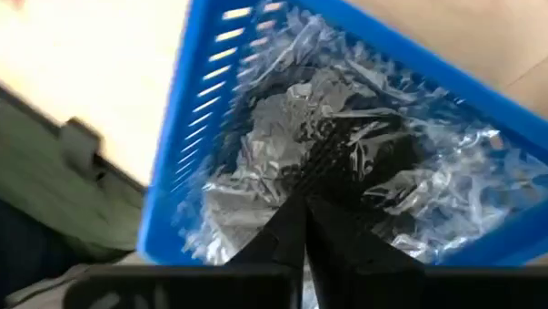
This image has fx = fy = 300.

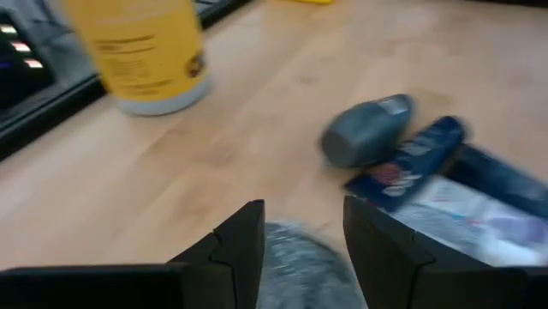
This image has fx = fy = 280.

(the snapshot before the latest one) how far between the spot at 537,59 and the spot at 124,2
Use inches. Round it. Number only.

7

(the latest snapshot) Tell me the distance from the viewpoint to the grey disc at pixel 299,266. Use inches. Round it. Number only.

7

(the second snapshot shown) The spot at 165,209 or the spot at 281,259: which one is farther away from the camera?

spot at 165,209

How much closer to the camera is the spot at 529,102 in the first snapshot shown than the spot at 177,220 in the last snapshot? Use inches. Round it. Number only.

4

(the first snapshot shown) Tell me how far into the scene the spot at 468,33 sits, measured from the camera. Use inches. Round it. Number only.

4

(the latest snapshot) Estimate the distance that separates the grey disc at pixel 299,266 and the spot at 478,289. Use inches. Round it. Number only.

6

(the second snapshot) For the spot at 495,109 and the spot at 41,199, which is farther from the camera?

spot at 495,109

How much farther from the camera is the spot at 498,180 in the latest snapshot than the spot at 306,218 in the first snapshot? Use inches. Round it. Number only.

4

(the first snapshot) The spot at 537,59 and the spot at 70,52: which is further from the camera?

spot at 70,52

